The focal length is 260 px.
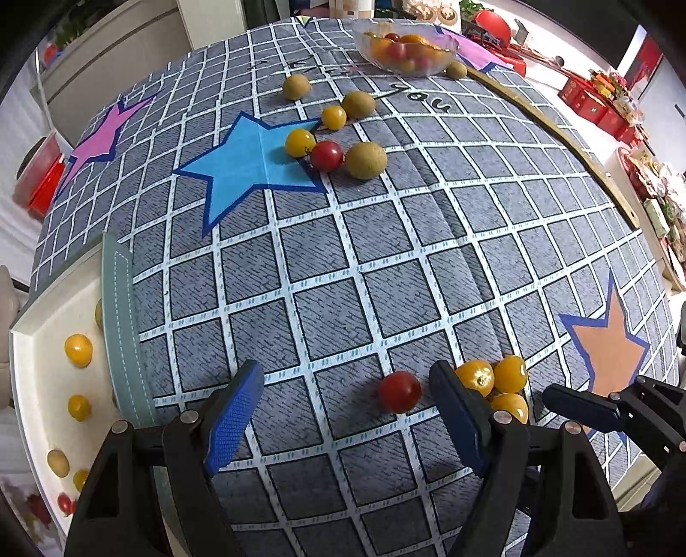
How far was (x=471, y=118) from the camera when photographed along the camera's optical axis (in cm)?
19.6

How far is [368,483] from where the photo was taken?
11.1cm

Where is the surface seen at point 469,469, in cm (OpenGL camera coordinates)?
(6.9, -9.9, -11.1)

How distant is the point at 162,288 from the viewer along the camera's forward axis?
14.1 cm

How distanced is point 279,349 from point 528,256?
17.1 centimetres

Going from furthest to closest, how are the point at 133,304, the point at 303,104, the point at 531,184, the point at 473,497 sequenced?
the point at 303,104 > the point at 531,184 > the point at 133,304 > the point at 473,497

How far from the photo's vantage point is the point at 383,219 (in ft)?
0.515

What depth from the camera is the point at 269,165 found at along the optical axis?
17.1cm

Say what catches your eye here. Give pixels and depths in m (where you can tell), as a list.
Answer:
- white tray (34,342)
- red cherry tomato (399,391): 0.111 m

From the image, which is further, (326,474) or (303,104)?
(303,104)

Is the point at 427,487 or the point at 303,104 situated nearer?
the point at 427,487

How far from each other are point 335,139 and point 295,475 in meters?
0.224

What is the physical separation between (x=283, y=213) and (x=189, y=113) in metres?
0.198

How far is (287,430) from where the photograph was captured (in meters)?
0.120

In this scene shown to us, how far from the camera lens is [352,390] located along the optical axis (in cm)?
12.7

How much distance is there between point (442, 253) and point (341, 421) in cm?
11.0

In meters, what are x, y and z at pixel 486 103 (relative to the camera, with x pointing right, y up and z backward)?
(0.158, 0.211, -0.208)

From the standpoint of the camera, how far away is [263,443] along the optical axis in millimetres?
117
